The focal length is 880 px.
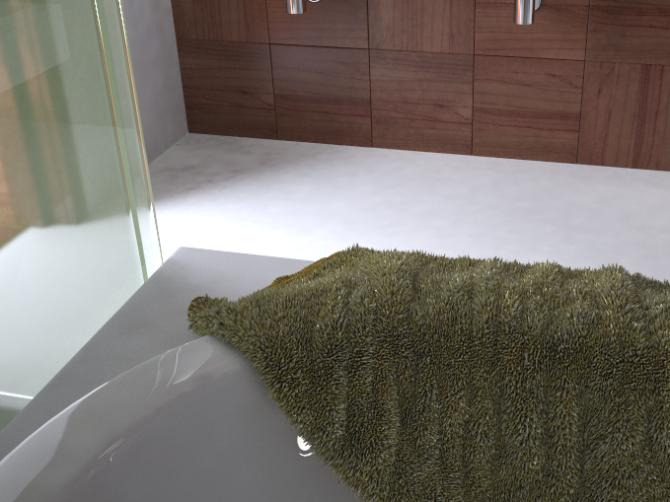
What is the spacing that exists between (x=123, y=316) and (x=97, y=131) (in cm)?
23

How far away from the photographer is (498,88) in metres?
2.51

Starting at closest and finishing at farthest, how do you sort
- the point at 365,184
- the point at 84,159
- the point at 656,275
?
the point at 84,159
the point at 656,275
the point at 365,184

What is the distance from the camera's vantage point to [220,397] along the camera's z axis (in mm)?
950

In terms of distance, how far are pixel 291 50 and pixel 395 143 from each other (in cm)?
42

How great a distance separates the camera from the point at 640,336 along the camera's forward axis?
3.01 ft

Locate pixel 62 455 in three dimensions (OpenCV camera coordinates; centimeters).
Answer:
(-25, 19, 86)

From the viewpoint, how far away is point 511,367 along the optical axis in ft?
3.10

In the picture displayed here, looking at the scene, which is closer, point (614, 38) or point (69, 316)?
point (69, 316)

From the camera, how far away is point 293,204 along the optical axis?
7.89 feet

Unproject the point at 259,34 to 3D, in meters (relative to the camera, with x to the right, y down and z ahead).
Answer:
(-0.23, -0.66, 2.66)

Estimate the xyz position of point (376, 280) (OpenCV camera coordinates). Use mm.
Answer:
(49, 34, 1027)

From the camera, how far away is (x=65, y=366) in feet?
3.41

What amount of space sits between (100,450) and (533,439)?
0.45 metres

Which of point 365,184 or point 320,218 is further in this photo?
point 365,184

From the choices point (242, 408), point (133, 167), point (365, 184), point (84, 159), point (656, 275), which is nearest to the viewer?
point (242, 408)

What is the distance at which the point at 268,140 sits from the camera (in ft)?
9.27

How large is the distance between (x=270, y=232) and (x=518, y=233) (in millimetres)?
634

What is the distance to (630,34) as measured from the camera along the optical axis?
2.32 metres

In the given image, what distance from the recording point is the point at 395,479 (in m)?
0.97

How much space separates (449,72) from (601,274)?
1591 millimetres

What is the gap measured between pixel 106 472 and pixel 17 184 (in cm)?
31

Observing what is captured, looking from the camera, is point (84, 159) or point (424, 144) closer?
point (84, 159)
